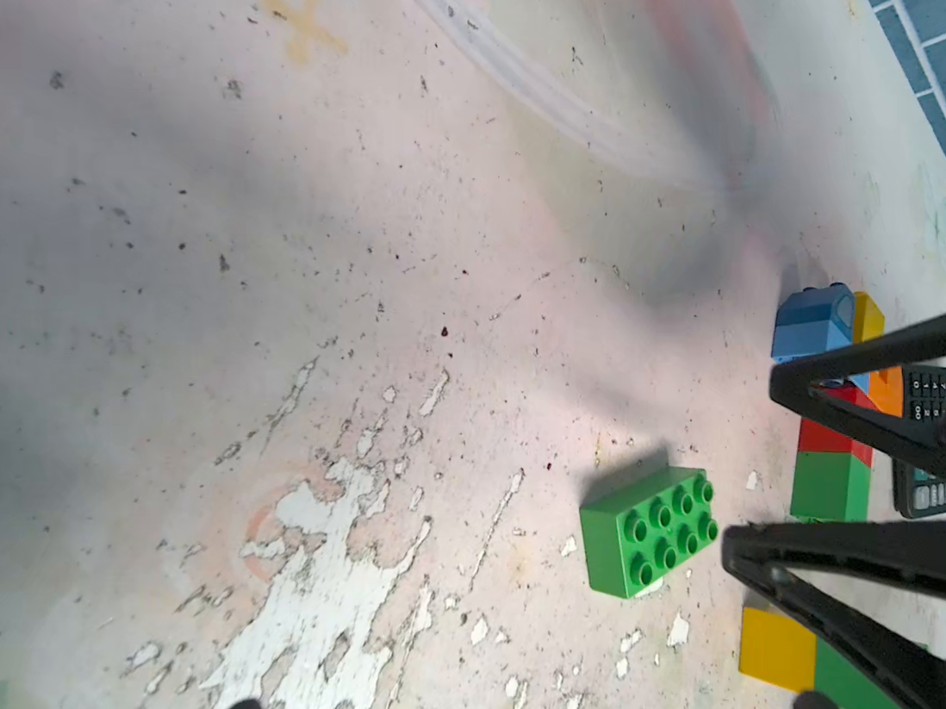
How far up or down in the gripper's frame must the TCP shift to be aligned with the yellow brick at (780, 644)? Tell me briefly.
Shift 0.159 meters down.
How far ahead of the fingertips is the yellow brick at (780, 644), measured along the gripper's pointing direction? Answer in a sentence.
Depth-wise, along the approach, the yellow brick at (780, 644) lies in front of the fingers by 0.142 meters.
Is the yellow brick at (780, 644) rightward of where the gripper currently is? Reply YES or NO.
YES.
